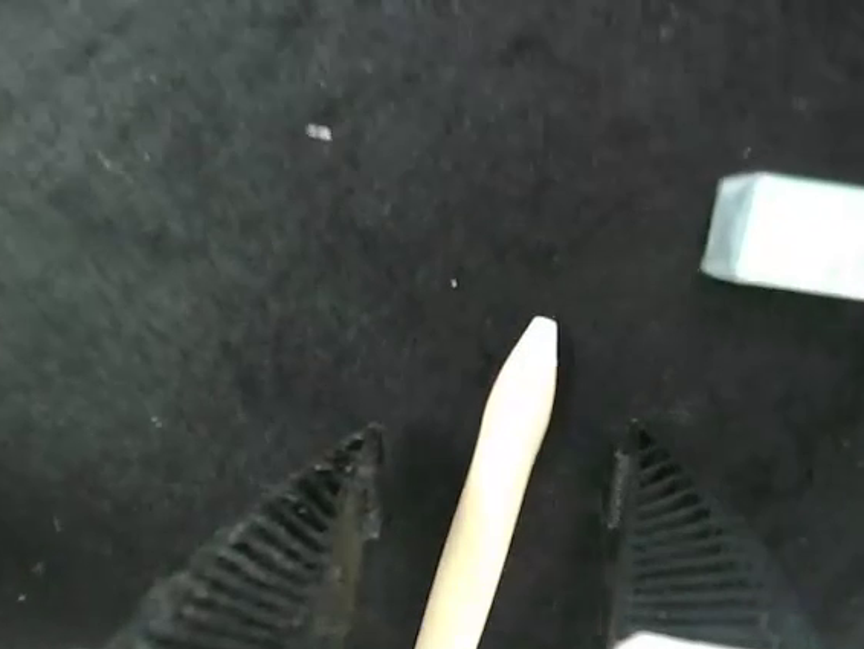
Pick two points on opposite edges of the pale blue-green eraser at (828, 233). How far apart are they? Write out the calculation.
Actual size ~ 1.8 cm
Edges: (820, 296), (836, 184)
Size in the image = sqrt((836 - 820)**2 + (296 - 184)**2) = 113 px
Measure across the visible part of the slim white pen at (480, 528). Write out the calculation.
Actual size ~ 1.2 cm
Edges: (454, 520), (512, 538)
Size in the image = sqrt((512 - 454)**2 + (538 - 520)**2) = 61 px
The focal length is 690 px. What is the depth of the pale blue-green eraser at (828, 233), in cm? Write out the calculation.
Distance = focal length * actual size / size in the image = 690 * 1.8 / 113 = 11.0 cm
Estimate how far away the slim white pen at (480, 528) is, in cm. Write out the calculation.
Distance = focal length * actual size / size in the image = 690 * 1.2 / 61 = 13.6 cm
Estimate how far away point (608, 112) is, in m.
0.12
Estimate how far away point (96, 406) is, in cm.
13.8
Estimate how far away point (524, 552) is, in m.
0.14
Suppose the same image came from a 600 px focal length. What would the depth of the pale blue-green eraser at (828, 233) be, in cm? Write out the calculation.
Distance = focal length * actual size / size in the image = 600 * 1.8 / 113 = 9.6 cm
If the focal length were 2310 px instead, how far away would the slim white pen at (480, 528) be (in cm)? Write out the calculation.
Distance = focal length * actual size / size in the image = 2310 * 1.2 / 61 = 45.4 cm
